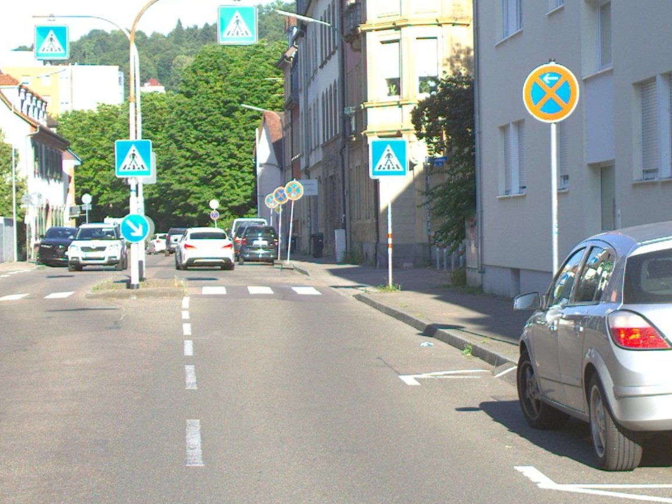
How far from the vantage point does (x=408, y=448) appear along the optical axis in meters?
13.9

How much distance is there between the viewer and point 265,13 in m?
41.4

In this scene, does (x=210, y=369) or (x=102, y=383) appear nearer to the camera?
(x=102, y=383)

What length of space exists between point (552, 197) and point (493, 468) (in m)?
20.8

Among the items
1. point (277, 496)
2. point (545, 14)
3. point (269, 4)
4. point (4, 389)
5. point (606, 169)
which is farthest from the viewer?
point (269, 4)

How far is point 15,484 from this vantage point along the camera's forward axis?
38.6ft

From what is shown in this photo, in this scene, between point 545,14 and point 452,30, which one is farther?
point 452,30

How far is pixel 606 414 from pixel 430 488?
1.34 metres

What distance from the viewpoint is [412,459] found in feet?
43.3

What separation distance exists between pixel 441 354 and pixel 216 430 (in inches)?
349

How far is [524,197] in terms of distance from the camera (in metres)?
35.9

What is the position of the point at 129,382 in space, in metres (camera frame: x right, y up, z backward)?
(-1.99, -1.25, -19.37)

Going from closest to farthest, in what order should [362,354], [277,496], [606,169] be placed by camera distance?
[277,496], [362,354], [606,169]

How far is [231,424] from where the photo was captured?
1543cm

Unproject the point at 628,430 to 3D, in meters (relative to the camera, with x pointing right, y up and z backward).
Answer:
(1.73, -1.05, -11.89)

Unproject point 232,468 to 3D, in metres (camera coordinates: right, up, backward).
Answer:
(-0.65, -1.35, -12.60)

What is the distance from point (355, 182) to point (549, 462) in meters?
66.7

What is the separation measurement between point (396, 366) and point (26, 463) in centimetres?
927

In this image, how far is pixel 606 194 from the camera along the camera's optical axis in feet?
95.9

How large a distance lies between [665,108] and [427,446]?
41.8 feet

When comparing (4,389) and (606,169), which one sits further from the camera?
(606,169)

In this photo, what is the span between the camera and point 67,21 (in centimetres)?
4721

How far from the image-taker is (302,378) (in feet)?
65.9
